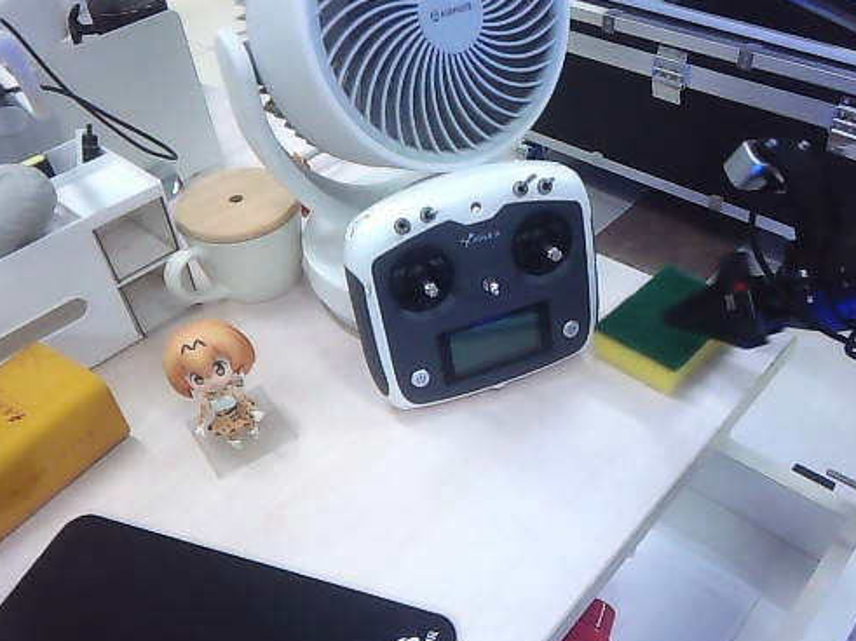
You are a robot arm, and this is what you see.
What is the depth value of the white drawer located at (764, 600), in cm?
61.8 cm.
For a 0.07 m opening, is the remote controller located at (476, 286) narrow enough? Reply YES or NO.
NO.
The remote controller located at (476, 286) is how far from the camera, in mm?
533 mm.
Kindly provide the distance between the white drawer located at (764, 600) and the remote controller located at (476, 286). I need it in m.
0.339 m.
